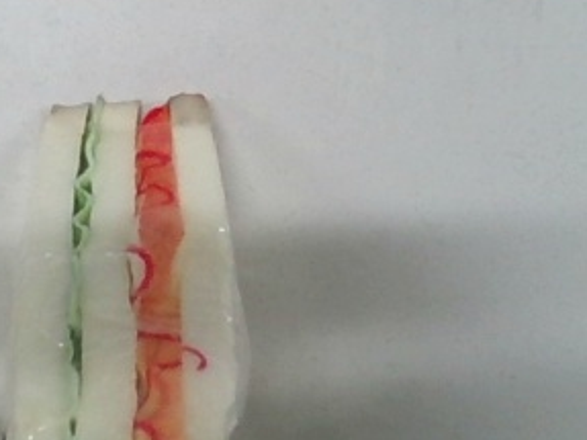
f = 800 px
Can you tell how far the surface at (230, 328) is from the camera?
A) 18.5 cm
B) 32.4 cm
A
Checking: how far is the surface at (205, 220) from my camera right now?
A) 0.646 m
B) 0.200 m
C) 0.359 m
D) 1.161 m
B
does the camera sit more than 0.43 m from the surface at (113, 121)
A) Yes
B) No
B
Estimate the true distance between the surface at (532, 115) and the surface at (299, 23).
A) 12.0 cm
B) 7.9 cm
B
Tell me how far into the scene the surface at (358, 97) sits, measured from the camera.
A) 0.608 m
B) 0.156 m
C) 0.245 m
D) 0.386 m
C
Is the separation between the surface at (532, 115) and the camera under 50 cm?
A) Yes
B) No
A
